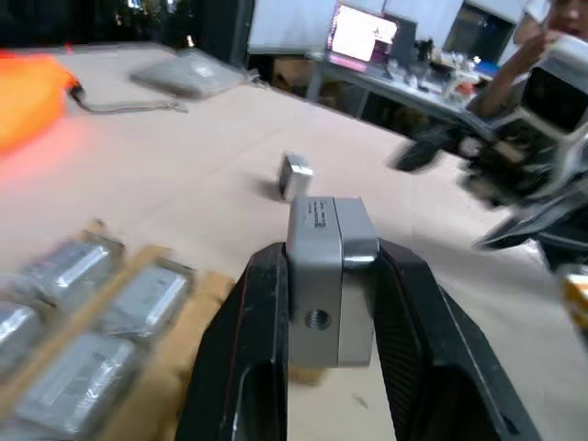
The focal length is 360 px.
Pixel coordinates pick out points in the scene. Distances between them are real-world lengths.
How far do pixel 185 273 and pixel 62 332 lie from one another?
0.06m

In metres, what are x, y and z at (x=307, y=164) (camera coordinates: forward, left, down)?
(0.365, -0.012, -0.059)

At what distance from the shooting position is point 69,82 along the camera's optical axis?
0.38 m

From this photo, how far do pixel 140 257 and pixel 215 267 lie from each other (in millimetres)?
69

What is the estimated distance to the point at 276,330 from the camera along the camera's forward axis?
0.06 metres

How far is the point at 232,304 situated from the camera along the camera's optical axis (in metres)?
0.07

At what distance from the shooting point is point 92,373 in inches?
5.35

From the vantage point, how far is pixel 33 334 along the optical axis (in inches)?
5.96

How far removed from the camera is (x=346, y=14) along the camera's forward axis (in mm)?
1317

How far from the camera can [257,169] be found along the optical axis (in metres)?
0.41

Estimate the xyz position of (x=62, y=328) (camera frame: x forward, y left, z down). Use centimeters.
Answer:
(15.9, 10.3, 4.7)

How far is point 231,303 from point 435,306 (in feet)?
0.13

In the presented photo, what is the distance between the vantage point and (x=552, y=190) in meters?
0.24

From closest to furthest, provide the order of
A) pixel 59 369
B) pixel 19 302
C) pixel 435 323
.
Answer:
pixel 435 323
pixel 59 369
pixel 19 302

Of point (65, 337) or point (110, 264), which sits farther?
point (110, 264)

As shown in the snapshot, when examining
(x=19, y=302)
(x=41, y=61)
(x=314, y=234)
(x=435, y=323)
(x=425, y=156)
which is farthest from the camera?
(x=41, y=61)

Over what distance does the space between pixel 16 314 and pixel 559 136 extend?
30.6 centimetres

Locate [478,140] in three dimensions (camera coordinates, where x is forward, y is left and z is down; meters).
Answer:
(0.258, -0.131, -0.060)

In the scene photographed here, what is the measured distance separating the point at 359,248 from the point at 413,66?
1502 mm

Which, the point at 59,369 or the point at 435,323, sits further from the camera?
the point at 59,369

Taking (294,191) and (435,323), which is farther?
(294,191)

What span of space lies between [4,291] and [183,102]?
0.43 m

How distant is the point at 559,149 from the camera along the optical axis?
229 mm
